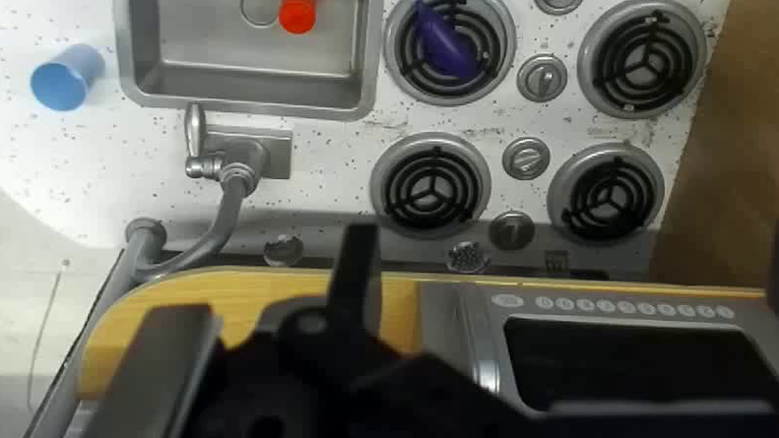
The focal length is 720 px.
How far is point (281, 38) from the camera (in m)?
0.768
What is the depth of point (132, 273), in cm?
66.7
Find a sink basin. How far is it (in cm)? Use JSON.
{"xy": [208, 51], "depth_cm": 76.5}
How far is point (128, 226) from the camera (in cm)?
77.1
